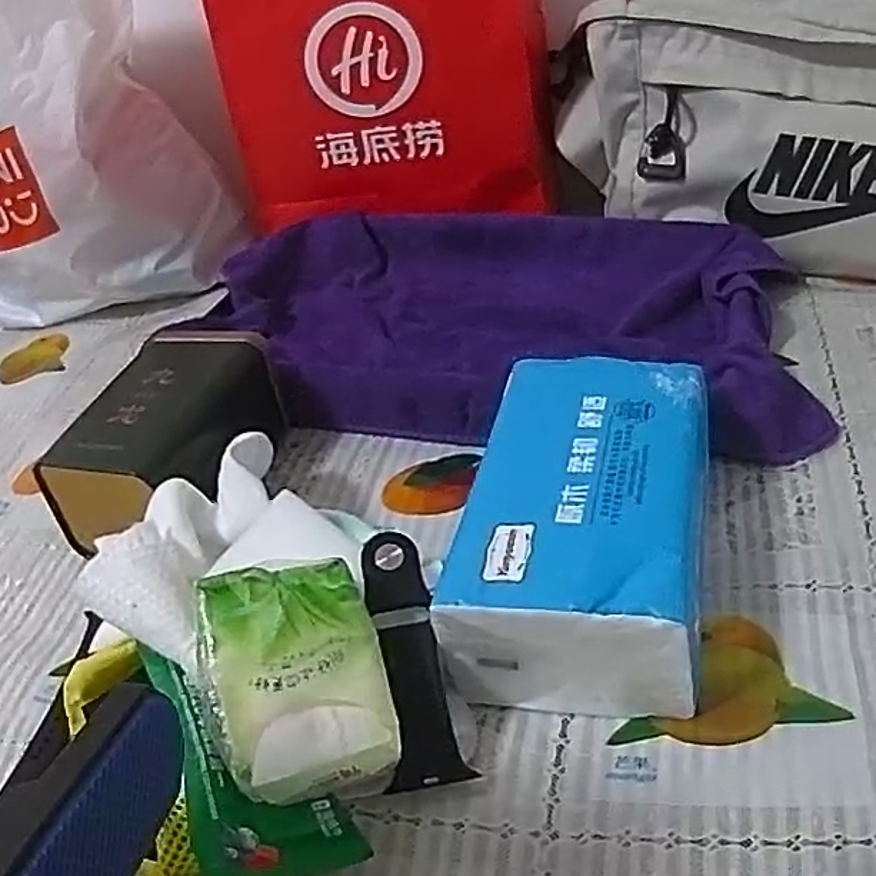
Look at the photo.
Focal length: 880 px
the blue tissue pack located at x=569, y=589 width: 8.7 cm
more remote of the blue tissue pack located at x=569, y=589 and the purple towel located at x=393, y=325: the purple towel
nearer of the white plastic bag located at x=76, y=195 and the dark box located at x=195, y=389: the dark box
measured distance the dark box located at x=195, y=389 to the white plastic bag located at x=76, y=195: 25.8 cm
